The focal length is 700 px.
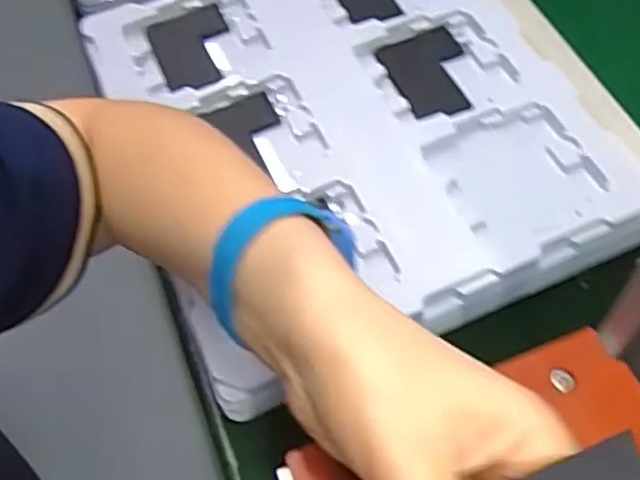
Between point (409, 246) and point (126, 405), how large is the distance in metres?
0.574

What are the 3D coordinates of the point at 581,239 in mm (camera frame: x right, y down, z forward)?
(150, 0, 394)

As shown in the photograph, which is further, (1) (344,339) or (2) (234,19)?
(2) (234,19)

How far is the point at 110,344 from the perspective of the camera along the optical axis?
84.2 centimetres

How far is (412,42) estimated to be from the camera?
0.492 metres

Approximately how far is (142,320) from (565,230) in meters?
0.568

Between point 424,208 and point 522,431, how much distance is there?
8.81 inches

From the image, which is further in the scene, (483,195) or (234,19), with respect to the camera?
(234,19)

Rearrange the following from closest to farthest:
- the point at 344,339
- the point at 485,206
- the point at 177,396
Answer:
the point at 344,339, the point at 485,206, the point at 177,396

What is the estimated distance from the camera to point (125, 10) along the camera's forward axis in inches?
20.84

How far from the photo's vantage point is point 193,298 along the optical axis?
1.301ft

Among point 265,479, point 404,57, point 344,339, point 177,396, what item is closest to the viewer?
point 344,339

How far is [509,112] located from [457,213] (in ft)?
0.292

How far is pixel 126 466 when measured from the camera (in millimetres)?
869

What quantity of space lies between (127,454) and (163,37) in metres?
0.556

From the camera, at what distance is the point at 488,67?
0.480m

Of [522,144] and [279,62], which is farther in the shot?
[279,62]

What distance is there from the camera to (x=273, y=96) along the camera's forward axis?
1.583 ft

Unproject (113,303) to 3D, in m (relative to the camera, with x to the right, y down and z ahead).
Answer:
(-0.234, 0.073, 0.817)

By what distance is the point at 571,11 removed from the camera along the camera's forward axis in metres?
1.295

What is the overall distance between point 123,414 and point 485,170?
60.9 centimetres

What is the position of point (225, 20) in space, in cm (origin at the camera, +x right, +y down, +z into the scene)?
(-6.8, -16.0, 52.3)

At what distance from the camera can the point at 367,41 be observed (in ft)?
1.623
